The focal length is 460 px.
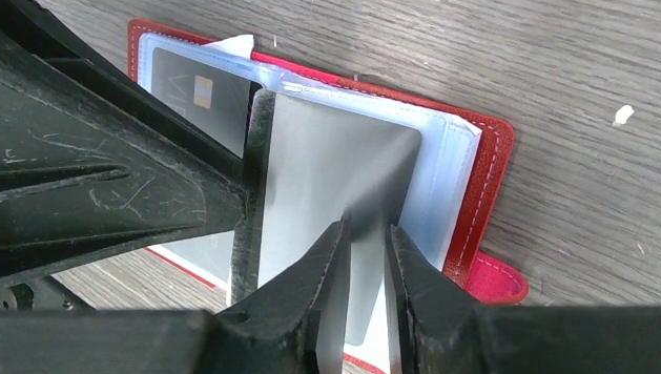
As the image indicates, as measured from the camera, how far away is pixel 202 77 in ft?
0.559

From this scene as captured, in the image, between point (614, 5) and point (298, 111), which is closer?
point (614, 5)

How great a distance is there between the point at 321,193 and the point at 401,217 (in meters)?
0.030

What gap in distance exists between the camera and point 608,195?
11.9cm

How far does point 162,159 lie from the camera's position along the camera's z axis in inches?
4.99

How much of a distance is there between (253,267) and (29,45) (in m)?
0.100

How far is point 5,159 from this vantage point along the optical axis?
0.389 feet

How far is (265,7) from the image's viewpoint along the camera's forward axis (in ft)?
0.535

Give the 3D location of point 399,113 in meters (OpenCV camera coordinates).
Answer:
(0.022, -0.022, 0.139)

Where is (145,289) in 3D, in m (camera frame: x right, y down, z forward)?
(-0.093, 0.052, 0.238)

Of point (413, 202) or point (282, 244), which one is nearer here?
point (413, 202)

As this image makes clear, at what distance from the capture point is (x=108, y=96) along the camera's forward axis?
0.438ft

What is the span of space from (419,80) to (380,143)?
0.076ft

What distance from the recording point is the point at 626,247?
0.393 feet

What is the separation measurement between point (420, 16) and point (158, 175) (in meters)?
0.089

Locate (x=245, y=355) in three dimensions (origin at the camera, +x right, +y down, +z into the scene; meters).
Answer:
(-0.008, 0.016, 0.045)

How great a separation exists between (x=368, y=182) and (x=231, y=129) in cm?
5.6

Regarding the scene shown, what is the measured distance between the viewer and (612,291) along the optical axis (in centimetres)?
12.4

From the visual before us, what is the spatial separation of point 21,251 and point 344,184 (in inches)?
3.61

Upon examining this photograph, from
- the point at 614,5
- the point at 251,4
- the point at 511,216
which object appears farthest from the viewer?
the point at 251,4

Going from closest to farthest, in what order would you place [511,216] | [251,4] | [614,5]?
[614,5] → [511,216] → [251,4]

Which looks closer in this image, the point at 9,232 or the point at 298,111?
the point at 9,232

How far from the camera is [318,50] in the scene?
0.512 feet
